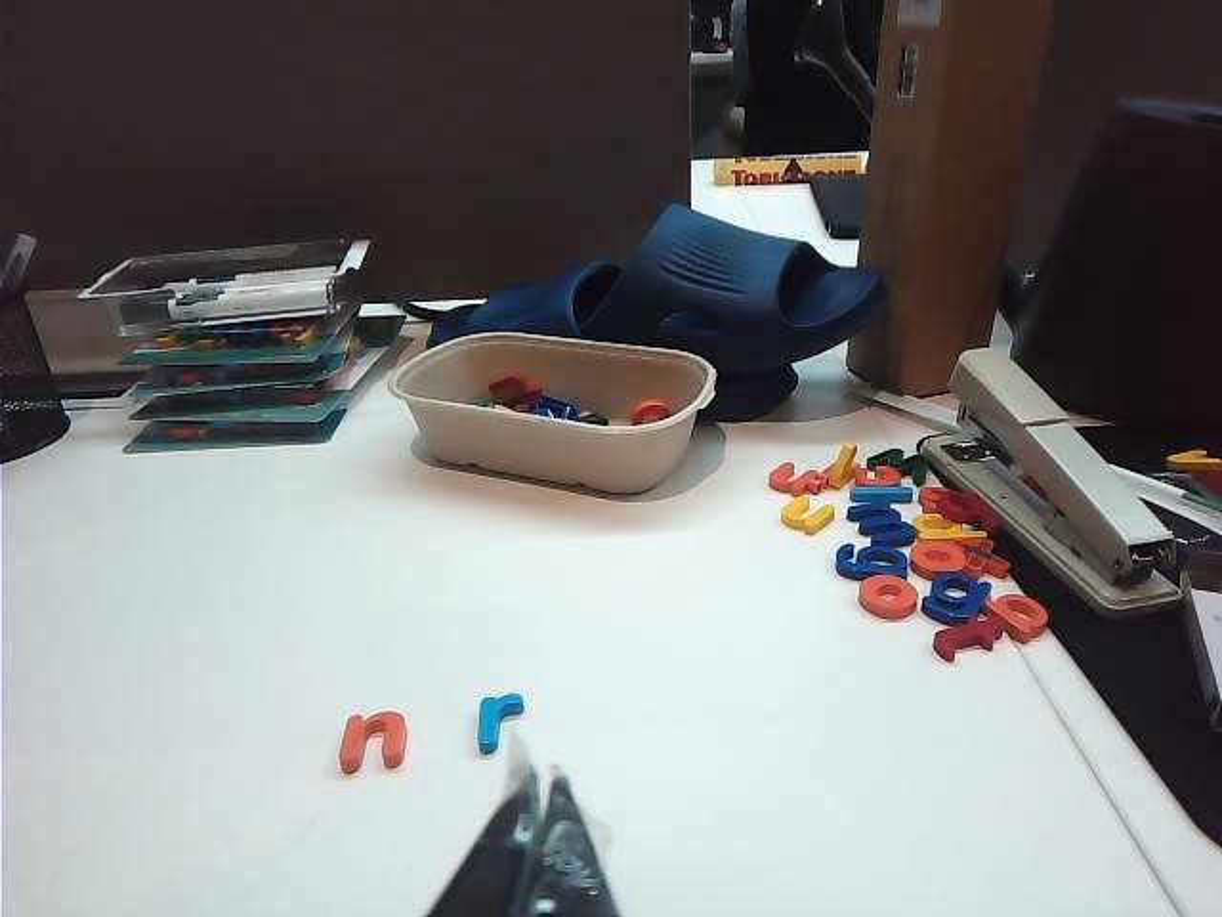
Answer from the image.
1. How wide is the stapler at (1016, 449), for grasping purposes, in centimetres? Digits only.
5.1
